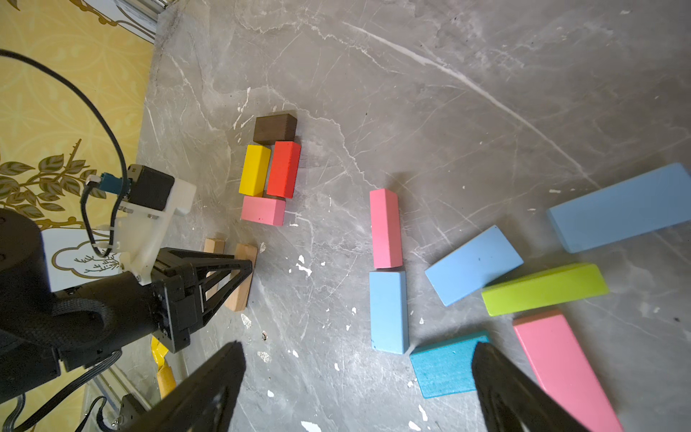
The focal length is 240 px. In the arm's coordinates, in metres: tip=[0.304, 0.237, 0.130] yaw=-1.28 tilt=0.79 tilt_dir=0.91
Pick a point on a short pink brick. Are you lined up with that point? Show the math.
Short pink brick: pixel (265, 210)
Where the gripper would land if lowered straight down: (430, 305)
Error right in the picture ~ -0.183 m
Error up in the picture ~ 0.086 m
Picture right, in the arm's axes = (cos(yaw), sin(yaw)) = (cos(-1.28), sin(-1.28)) = (0.287, -0.958)
Picture up, in the arm's axes = (-sin(yaw), cos(yaw)) = (0.958, 0.287)
Move = error right * picture right + error up * picture up = -0.183 * (0.287, -0.958) + 0.086 * (0.958, 0.287) = (0.030, 0.200) m
Goal = tip + move = (0.304, 0.237) + (0.030, 0.200) = (0.334, 0.437) m
Distance to move = sqrt(0.030**2 + 0.200**2) = 0.202 m
Lined up (within 0.02 m)? 0.202 >= 0.02, so no
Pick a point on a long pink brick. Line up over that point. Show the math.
Long pink brick: pixel (387, 248)
Where the gripper would land if lowered straight down: (430, 305)
Error right in the picture ~ -0.025 m
Error up in the picture ~ 0.043 m
Picture right, in the arm's axes = (cos(yaw), sin(yaw)) = (cos(-1.28), sin(-1.28)) = (0.287, -0.958)
Picture up, in the arm's axes = (-sin(yaw), cos(yaw)) = (0.958, 0.287)
Move = error right * picture right + error up * picture up = -0.025 * (0.287, -0.958) + 0.043 * (0.958, 0.287) = (0.034, 0.036) m
Goal = tip + move = (0.304, 0.237) + (0.034, 0.036) = (0.338, 0.273) m
Distance to move = sqrt(0.034**2 + 0.036**2) = 0.050 m
Lined up already (within 0.02 m)? 0.050 >= 0.02, so no
